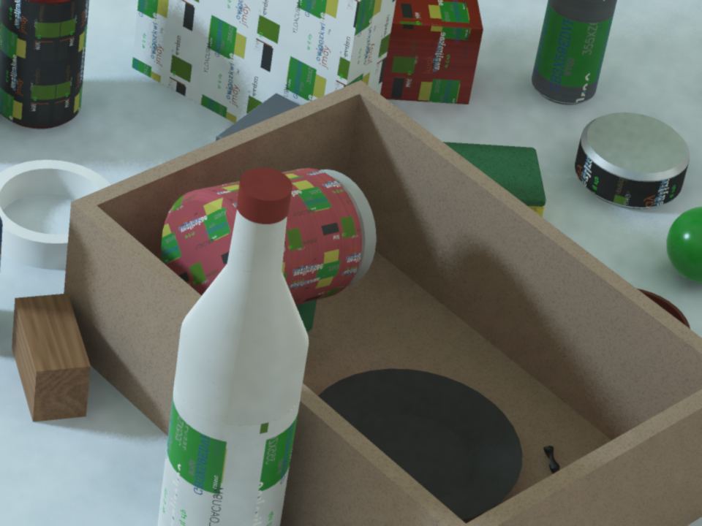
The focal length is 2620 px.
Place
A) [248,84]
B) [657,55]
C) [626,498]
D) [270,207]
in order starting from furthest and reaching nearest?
1. [657,55]
2. [248,84]
3. [626,498]
4. [270,207]

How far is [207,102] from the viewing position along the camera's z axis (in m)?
2.025

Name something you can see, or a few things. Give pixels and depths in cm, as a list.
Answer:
- bottle (238, 377): 151.5 cm

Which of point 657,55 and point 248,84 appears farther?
point 657,55

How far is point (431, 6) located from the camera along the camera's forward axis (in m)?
2.046

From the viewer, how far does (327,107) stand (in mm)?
1846

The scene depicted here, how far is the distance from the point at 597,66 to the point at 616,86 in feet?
0.173

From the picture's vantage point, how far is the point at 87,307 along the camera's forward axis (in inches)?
69.28

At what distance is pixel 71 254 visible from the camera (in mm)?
1751

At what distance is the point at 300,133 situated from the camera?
6.039 ft

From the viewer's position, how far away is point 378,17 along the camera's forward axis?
1.921 metres

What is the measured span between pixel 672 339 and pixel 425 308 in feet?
0.750

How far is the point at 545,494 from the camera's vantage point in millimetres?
1570

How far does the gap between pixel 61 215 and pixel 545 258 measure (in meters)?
0.369

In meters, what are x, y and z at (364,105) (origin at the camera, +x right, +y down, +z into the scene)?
(0.010, -0.112, 1.864)

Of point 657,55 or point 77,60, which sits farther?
point 657,55

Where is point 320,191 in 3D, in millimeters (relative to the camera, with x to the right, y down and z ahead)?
(-20, -47, 1741)

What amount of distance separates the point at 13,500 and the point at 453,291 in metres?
0.369
